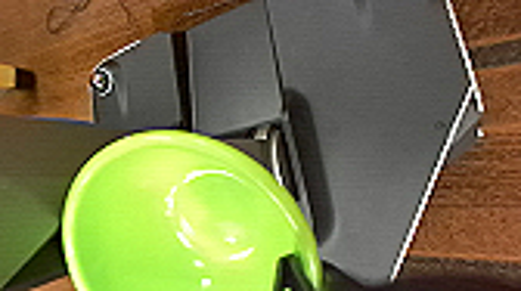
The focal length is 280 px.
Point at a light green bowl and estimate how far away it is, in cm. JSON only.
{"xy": [184, 221], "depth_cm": 14.8}
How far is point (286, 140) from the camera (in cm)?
36.0
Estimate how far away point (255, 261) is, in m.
0.163
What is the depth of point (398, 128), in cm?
35.5
